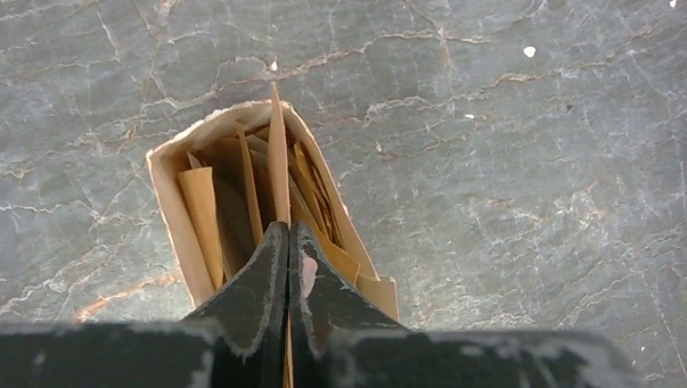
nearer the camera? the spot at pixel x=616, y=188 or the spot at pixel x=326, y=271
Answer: Looks like the spot at pixel x=326, y=271.
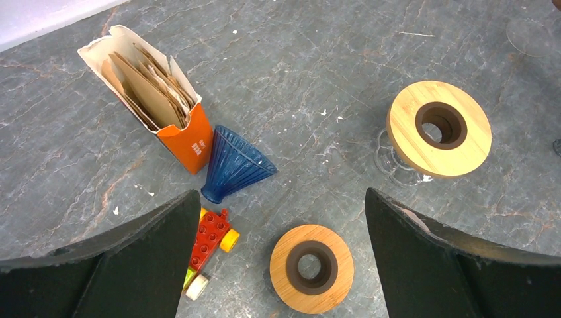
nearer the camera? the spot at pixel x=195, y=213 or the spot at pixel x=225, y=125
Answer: Looks like the spot at pixel x=195, y=213.
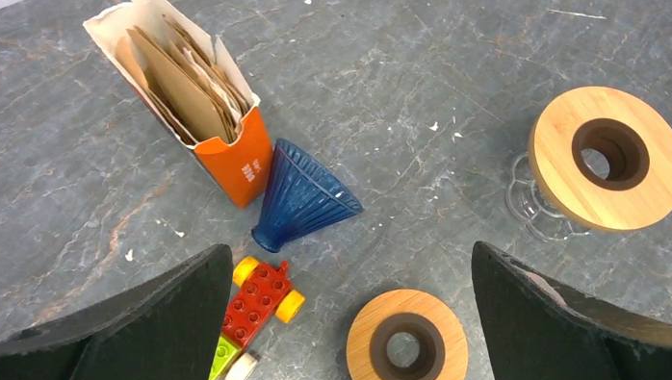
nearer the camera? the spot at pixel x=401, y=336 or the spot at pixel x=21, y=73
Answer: Looks like the spot at pixel x=401, y=336.
